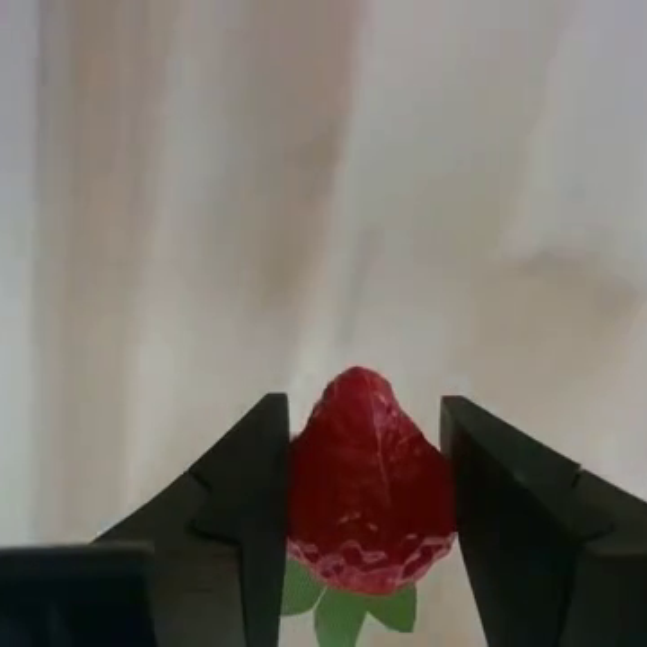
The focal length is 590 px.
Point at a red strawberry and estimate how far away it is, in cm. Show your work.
Position in the image: (372, 493)
Edge pixels: (371, 371), (371, 593)
Apparent span = 593 - 371 = 222 px
True span: about 3.7 cm
Distance = focal length * true span / apparent span = 590 * 3.7 / 222 = 9.8 cm
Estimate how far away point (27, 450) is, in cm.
16.9
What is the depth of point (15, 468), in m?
0.171
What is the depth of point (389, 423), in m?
0.097
